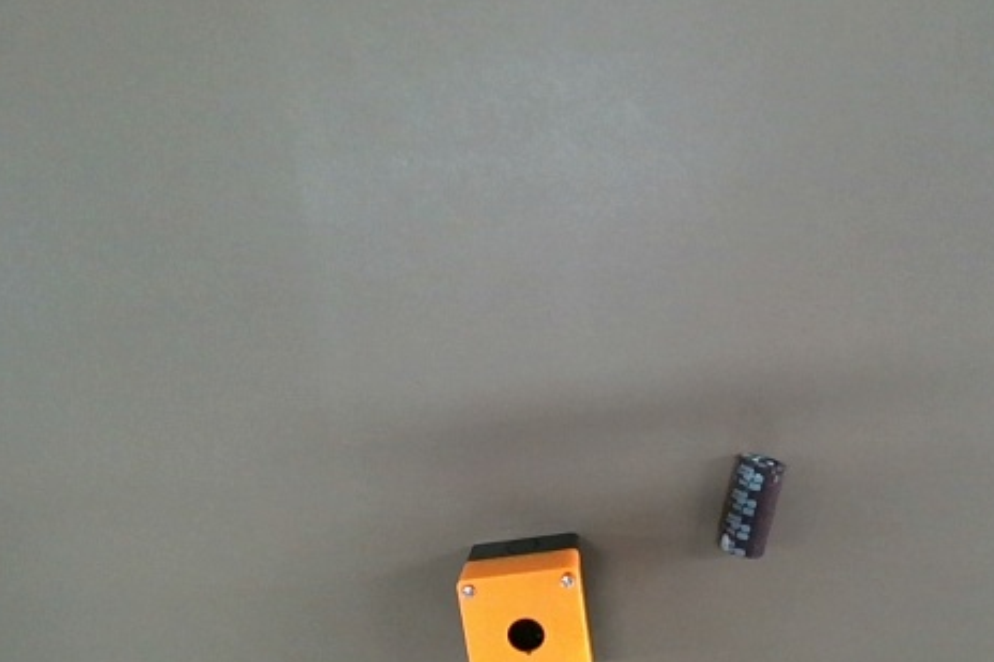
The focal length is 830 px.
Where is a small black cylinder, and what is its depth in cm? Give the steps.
Pixel: (752, 504)
Edge pixels: (738, 557), (762, 454)
Span in the image = √((762 − 738)² + (557 − 454)²) = 106 px
Real span ≈ 6.7 cm
Distance = focal length × real span / span in the image = 830 × 6.7 / 106 = 52.5 cm
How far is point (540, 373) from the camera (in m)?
0.521
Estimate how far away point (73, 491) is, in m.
0.522
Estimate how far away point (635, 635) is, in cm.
55.8
